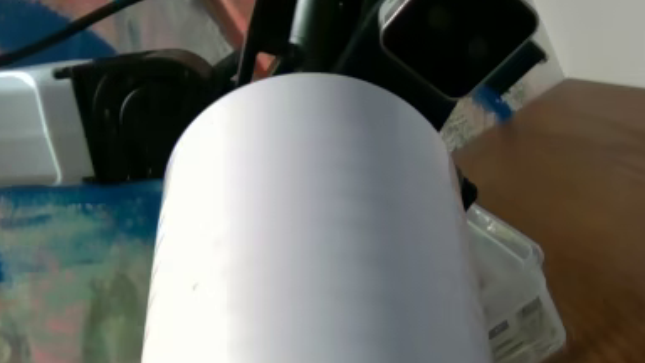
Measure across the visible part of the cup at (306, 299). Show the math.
Real size ~ 5.8 cm
Edges: (150, 299), (477, 299)
Size in pixels = 477 - 150 = 327 px
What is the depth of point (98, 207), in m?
0.87
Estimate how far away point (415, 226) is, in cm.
9.6
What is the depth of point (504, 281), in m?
0.42
